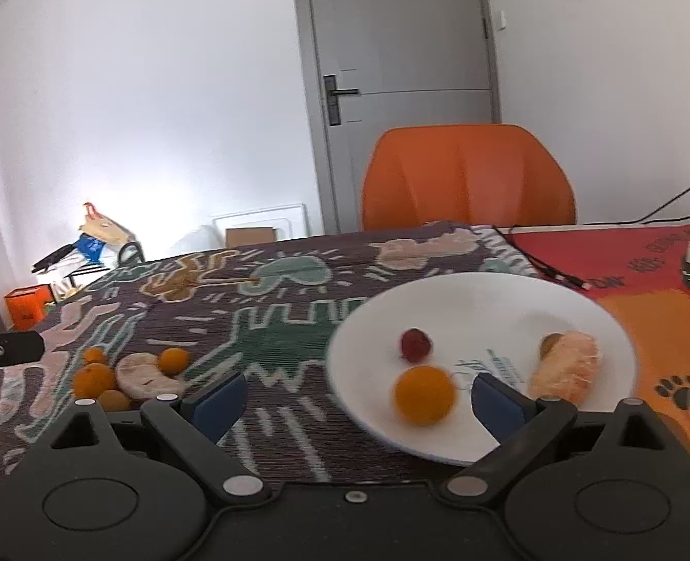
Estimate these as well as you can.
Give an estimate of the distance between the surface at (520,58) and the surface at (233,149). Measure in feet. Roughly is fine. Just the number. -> 4
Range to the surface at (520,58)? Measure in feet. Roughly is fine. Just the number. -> 4
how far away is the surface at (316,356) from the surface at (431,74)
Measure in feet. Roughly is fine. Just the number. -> 5
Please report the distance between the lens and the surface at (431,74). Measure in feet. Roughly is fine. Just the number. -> 5
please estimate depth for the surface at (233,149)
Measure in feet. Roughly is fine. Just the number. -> 6
